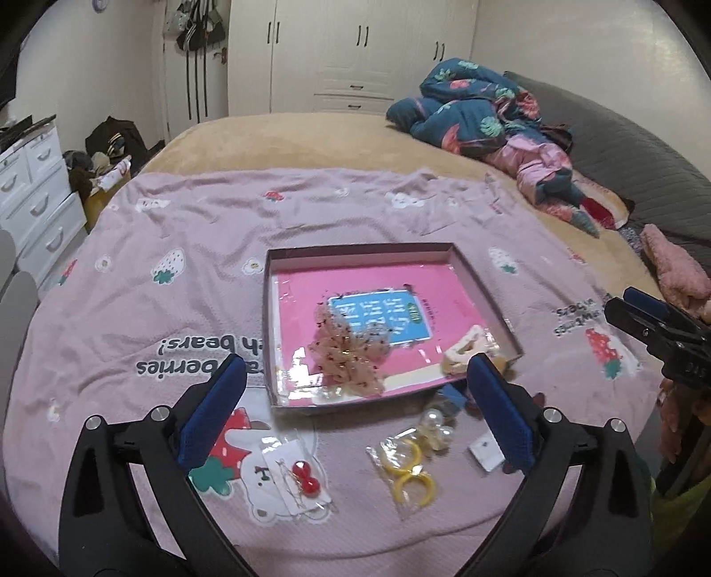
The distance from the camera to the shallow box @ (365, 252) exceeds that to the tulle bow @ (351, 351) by 120 millimeters.
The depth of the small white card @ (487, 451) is 224 millimeters.
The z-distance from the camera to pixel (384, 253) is 423 millimeters.
